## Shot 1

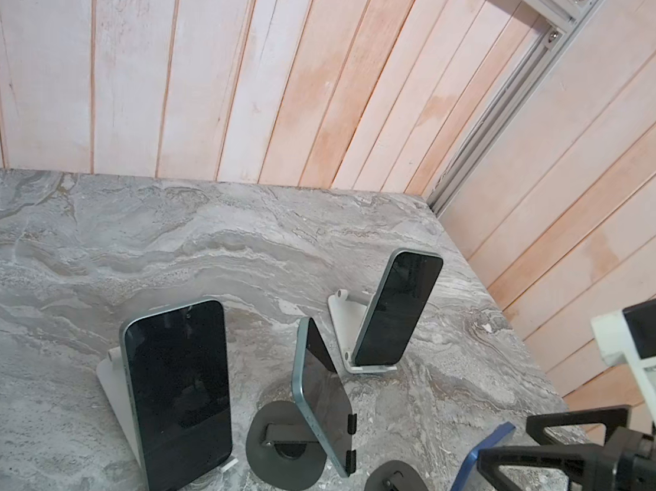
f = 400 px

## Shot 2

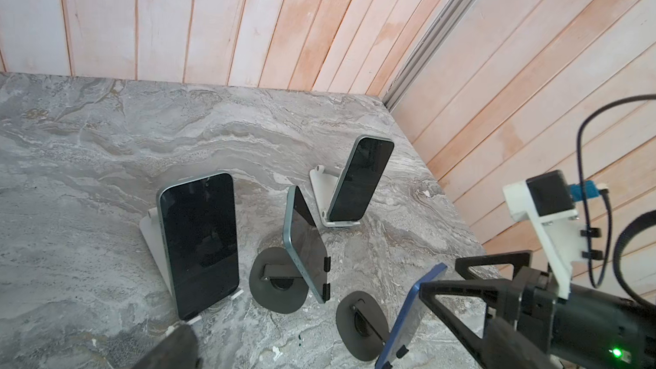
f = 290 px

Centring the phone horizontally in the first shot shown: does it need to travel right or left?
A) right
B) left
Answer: A
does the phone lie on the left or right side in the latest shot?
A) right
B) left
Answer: B
